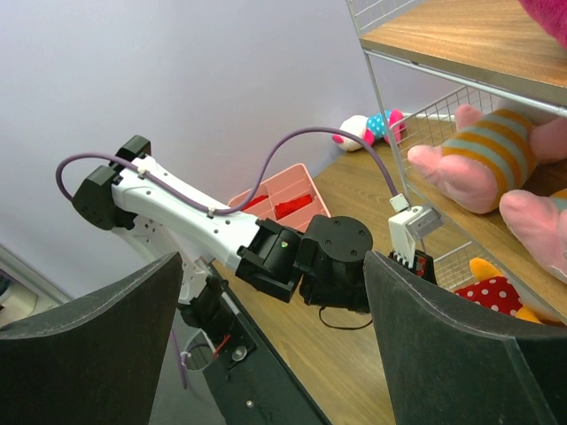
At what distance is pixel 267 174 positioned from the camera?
98.7 cm

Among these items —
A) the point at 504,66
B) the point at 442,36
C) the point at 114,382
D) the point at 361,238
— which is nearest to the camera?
the point at 114,382

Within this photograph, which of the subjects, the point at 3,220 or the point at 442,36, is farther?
the point at 3,220

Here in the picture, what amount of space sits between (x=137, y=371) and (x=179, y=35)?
825mm

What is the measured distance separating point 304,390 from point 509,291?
33.1 cm

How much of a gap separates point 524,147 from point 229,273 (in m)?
0.698

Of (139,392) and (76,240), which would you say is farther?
(76,240)

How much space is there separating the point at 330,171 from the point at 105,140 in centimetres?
58.0

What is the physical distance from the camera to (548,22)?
150 millimetres

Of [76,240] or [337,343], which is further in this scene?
[76,240]

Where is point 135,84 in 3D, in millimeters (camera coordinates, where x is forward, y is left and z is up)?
(758, 331, 285)

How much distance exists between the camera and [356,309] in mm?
405

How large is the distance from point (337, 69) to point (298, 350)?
2.527 feet

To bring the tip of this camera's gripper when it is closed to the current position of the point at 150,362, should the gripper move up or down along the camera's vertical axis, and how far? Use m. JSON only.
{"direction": "down", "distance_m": 0.030}

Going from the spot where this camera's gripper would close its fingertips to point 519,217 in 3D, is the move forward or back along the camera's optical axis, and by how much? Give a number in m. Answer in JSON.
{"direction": "forward", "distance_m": 0.084}

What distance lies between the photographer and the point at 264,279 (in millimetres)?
405

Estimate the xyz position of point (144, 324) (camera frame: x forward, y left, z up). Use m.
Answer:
(0.111, 0.045, -0.035)

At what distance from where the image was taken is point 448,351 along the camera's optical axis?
7.4 cm

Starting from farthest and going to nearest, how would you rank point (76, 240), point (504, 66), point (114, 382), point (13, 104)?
1. point (76, 240)
2. point (13, 104)
3. point (504, 66)
4. point (114, 382)

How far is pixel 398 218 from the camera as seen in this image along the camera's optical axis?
0.409 m

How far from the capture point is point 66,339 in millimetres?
72

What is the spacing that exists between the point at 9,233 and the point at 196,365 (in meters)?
0.483

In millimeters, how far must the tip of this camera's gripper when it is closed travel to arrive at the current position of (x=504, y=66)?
153

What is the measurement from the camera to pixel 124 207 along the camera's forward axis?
1.443 ft

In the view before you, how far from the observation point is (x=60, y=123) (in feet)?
2.338

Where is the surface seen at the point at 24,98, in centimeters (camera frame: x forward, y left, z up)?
(67.2, 51.1, 22.6)

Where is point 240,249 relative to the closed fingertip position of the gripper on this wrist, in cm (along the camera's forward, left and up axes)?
(25.1, 4.6, -2.0)
